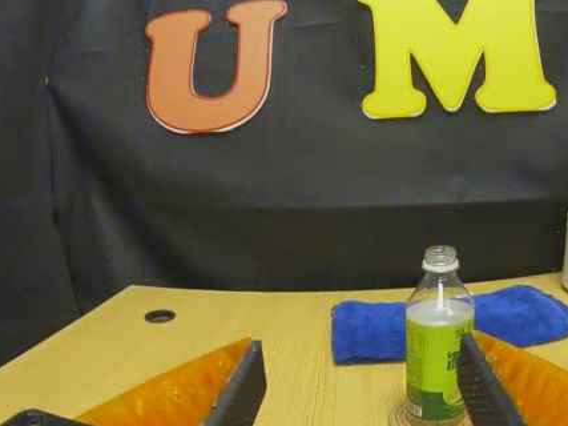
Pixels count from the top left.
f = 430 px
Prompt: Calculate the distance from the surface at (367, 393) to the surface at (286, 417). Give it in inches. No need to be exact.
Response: 4 inches.

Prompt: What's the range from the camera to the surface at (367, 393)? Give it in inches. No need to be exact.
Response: 16 inches.

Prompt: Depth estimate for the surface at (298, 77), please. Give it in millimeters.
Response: 669 millimeters.

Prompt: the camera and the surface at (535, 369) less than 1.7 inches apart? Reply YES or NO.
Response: NO.

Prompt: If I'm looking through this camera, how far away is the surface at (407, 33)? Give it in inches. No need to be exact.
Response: 24 inches.

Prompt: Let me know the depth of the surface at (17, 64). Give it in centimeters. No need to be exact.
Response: 69 centimeters.

